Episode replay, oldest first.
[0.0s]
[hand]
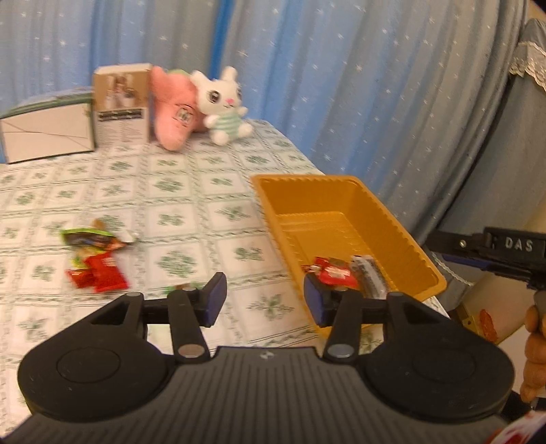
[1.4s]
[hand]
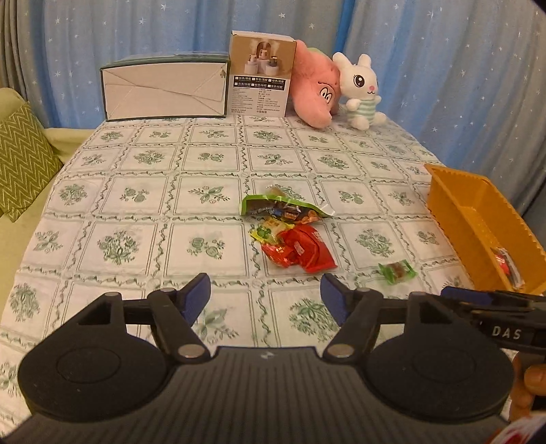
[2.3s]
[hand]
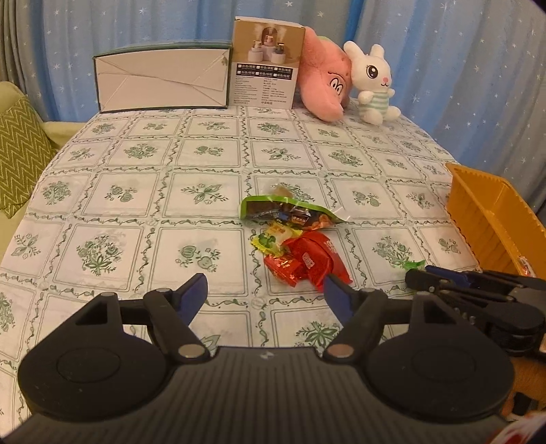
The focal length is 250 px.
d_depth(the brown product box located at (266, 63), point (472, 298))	0.30 metres
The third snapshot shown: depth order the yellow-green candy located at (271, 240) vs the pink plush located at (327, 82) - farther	the pink plush
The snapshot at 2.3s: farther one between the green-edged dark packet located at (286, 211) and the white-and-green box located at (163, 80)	the white-and-green box
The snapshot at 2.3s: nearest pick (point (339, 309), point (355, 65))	point (339, 309)
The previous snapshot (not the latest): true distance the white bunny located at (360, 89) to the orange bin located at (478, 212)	0.37 metres
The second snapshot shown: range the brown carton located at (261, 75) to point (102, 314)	0.52 metres
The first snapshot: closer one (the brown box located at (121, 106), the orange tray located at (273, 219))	the orange tray
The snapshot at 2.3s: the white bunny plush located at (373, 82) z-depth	0.45 metres
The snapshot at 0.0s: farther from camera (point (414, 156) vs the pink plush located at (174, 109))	point (414, 156)
